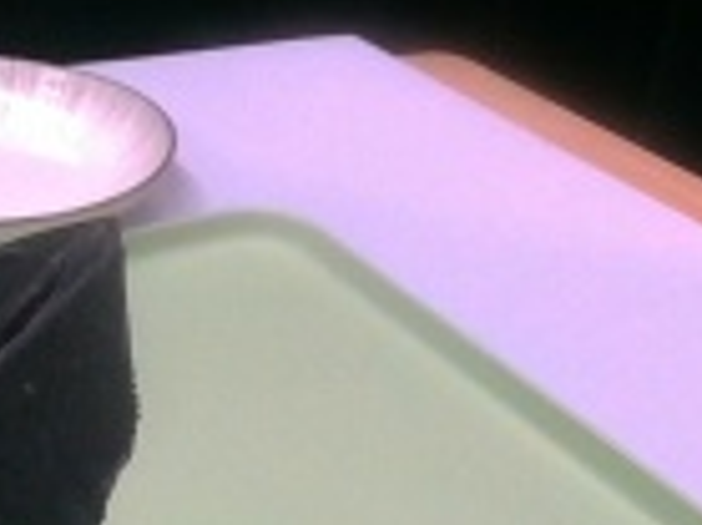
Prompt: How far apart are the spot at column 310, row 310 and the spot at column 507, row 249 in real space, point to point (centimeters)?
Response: approx 12.1 cm

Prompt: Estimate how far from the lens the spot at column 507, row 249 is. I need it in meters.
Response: Roughly 0.528 m from the viewpoint.

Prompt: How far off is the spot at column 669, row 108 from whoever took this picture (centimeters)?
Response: I'd estimate 171.3 cm.

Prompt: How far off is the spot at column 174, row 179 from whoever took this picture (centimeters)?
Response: The spot at column 174, row 179 sits about 55.4 cm away.

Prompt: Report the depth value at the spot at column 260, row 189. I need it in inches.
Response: Depth: 21.8 in.

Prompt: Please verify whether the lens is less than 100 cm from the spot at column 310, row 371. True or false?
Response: True

